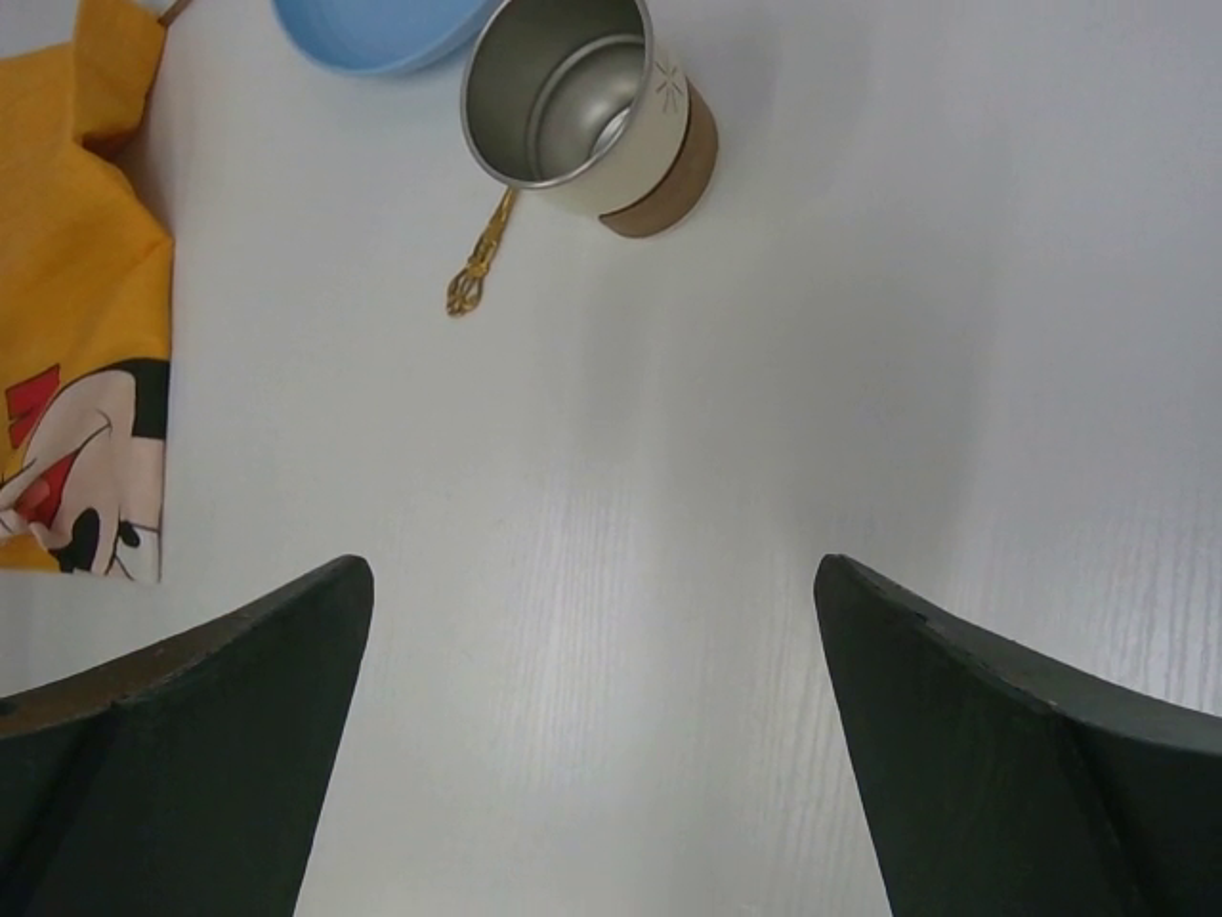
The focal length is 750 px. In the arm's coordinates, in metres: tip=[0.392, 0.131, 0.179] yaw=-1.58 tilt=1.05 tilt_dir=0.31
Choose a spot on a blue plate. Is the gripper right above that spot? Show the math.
Blue plate: at (354, 37)
Spot straight below the gripper: (791, 552)
Error right in the image ≈ -0.230 m
Error up in the image ≈ 0.275 m
Image right, in the arm's axes = (cos(yaw), sin(yaw)) = (cos(-1.58), sin(-1.58)) = (-0.009, -1.000)
Image up, in the arm's axes = (-sin(yaw), cos(yaw)) = (1.000, -0.009)
Move = error right · image right + error up · image up = -0.230 · (-0.009, -1.000) + 0.275 · (1.000, -0.009) = (0.277, 0.228) m
Target = tip + move = (0.392, 0.131) + (0.277, 0.228) = (0.669, 0.359) m
Distance to move = √(0.277² + 0.228²) = 0.359 m
Lined up (within 0.02 m)? 0.359 ≥ 0.02, so no
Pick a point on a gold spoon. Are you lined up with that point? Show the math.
Gold spoon: at (464, 291)
Spot straight below the gripper: (791, 552)
Error right in the image ≈ -0.159 m
Error up in the image ≈ 0.126 m
Image right, in the arm's axes = (cos(yaw), sin(yaw)) = (cos(-1.58), sin(-1.58)) = (-0.009, -1.000)
Image up, in the arm's axes = (-sin(yaw), cos(yaw)) = (1.000, -0.009)
Move = error right · image right + error up · image up = -0.159 · (-0.009, -1.000) + 0.126 · (1.000, -0.009) = (0.127, 0.158) m
Target = tip + move = (0.392, 0.131) + (0.127, 0.158) = (0.519, 0.289) m
Distance to move = √(0.127² + 0.158²) = 0.203 m
Lined up (within 0.02 m)? 0.203 ≥ 0.02, so no
